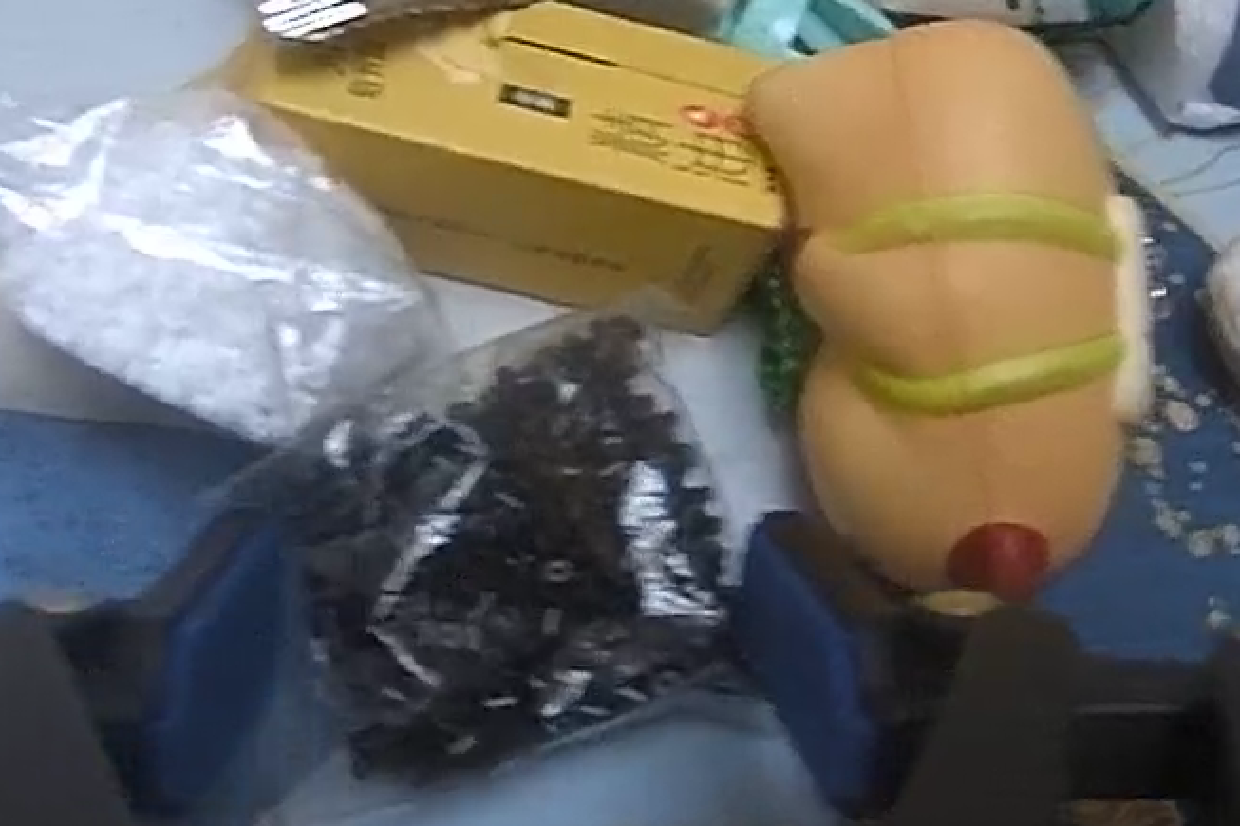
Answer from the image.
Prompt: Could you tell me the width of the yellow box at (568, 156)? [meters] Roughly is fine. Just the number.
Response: 0.04

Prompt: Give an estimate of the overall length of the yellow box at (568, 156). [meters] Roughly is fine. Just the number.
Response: 0.08

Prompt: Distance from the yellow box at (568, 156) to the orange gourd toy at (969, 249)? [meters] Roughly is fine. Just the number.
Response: 0.05

